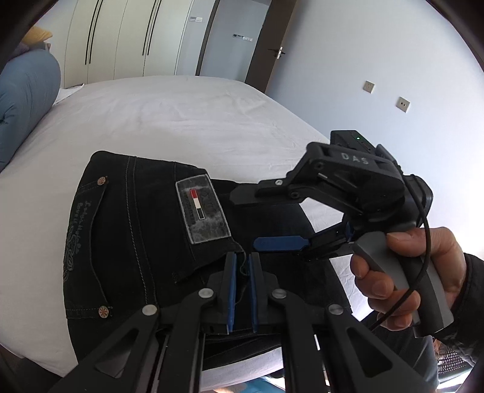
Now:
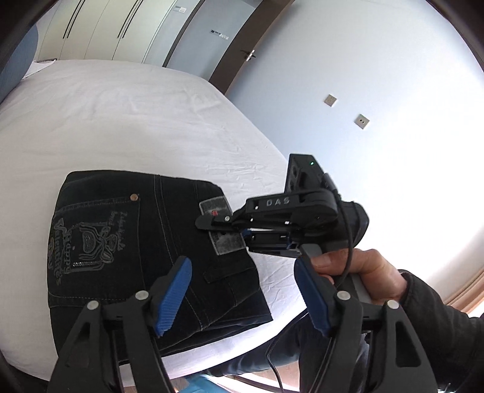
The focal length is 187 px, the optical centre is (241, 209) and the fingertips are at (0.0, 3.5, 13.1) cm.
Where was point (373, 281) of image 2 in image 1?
[446, 264]
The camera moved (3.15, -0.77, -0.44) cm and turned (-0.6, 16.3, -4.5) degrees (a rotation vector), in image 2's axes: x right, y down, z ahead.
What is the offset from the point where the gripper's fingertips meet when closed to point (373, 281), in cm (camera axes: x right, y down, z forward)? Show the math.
In image 1: (446, 264)
Lens distortion: too large to triangulate
Depth ≈ 11.7 cm
Right of the camera ≈ 10.9 cm
Down from the camera ≈ 6.0 cm
Offset = (right, down, depth) - fingertips = (10.9, 6.0, 11.7) - (0.0, 3.5, 13.1) = (10.9, 2.5, -1.4) cm
Between the fingers? no
